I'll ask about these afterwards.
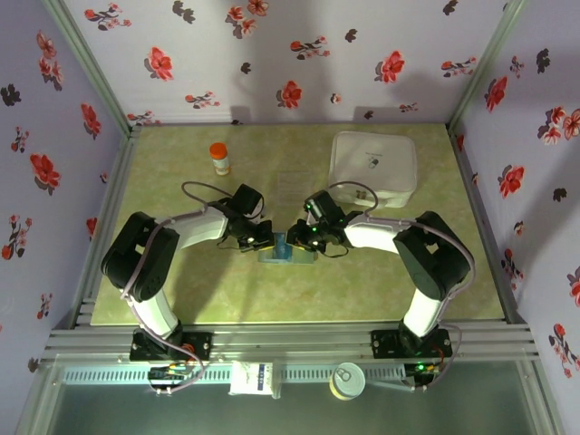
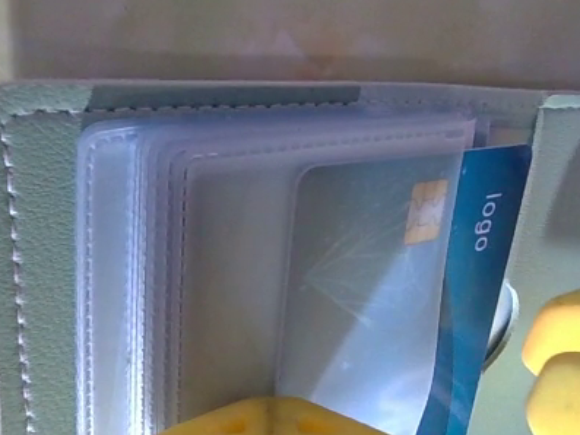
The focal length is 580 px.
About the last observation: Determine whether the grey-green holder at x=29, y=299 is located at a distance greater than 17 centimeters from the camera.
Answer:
No
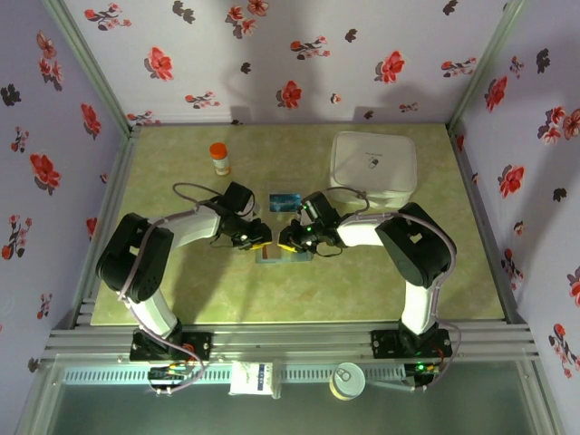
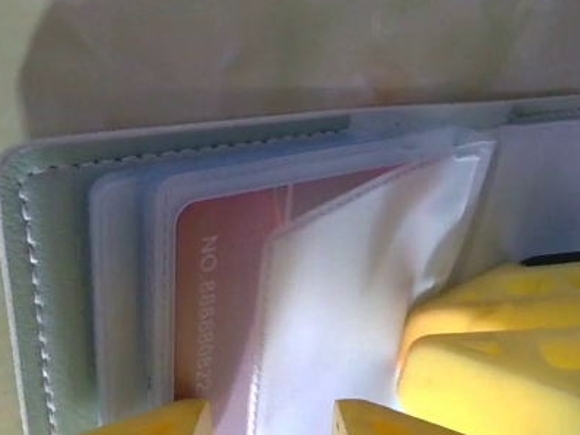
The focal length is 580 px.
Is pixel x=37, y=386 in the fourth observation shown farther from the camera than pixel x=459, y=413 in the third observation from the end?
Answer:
No
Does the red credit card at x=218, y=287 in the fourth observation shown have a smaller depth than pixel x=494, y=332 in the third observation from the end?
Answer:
Yes
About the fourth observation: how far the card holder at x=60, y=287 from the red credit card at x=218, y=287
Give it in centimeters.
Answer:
2.3 centimeters
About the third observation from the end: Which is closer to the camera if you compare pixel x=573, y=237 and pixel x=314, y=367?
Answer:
Pixel x=314, y=367
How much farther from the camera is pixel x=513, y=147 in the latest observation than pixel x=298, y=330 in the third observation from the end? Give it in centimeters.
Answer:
3.3 centimeters
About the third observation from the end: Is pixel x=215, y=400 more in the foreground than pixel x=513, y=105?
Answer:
Yes
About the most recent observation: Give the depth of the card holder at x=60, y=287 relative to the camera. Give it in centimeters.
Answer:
8.1 centimeters
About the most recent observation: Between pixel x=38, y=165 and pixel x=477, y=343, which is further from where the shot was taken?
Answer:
Pixel x=477, y=343
